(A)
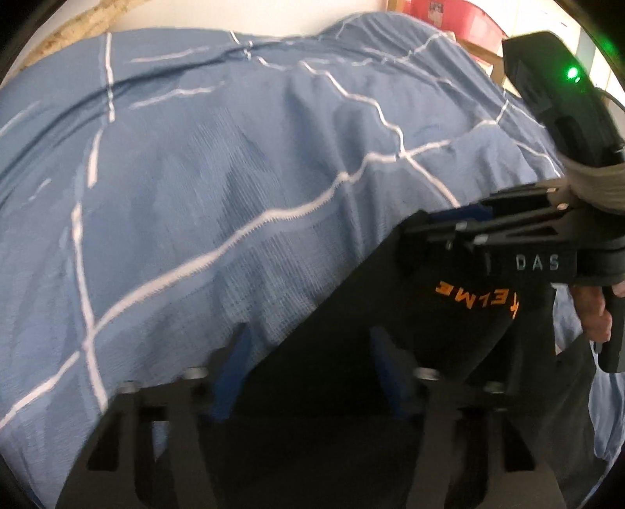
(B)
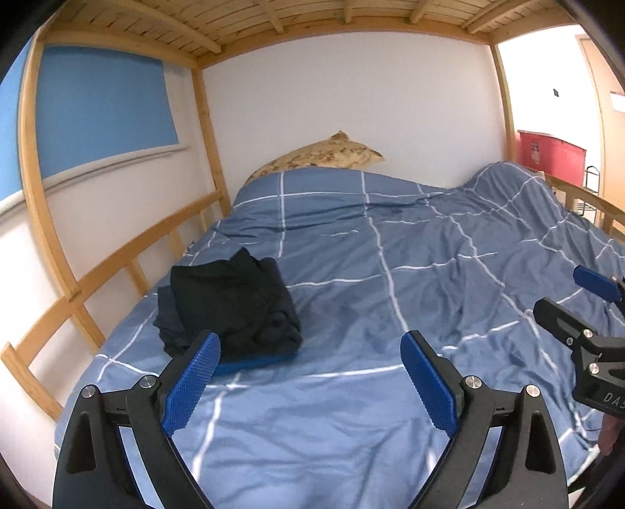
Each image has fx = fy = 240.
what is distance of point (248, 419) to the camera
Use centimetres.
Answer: 30
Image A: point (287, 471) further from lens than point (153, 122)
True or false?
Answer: false
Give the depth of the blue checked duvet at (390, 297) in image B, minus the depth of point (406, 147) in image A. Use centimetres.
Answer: 31
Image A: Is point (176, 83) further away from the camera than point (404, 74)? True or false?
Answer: false
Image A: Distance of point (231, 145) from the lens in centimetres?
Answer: 16
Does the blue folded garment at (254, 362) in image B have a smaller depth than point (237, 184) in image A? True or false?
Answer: false
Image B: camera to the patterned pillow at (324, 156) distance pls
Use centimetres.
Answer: 95
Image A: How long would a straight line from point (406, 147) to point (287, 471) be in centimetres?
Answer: 28
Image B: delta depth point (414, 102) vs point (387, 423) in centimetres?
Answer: 75
